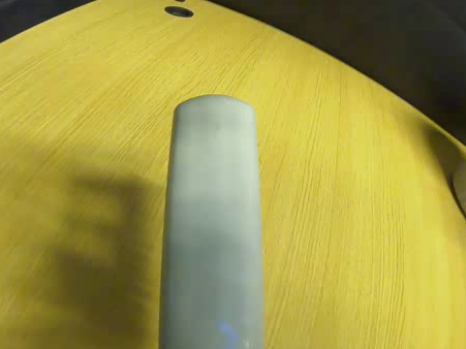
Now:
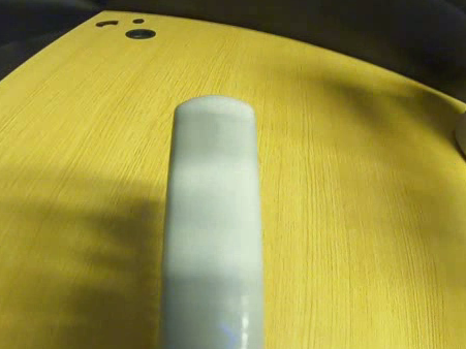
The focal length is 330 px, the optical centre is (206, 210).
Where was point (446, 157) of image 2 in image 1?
[440, 196]
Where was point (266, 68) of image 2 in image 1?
[289, 70]
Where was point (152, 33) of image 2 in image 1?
[190, 13]
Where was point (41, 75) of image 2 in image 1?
[73, 29]
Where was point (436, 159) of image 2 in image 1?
[430, 196]
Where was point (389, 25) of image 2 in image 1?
[417, 57]
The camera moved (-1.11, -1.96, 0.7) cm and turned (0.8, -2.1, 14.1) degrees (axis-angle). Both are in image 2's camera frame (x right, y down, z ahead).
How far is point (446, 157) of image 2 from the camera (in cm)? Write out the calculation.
Match in image 1: (440, 196)
Lens distortion: too large to triangulate
Depth by eye ~ 35.8 cm
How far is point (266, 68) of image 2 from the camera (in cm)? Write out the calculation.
Match in image 1: (289, 70)
Lens distortion: too large to triangulate
Depth by eye ~ 39.9 cm
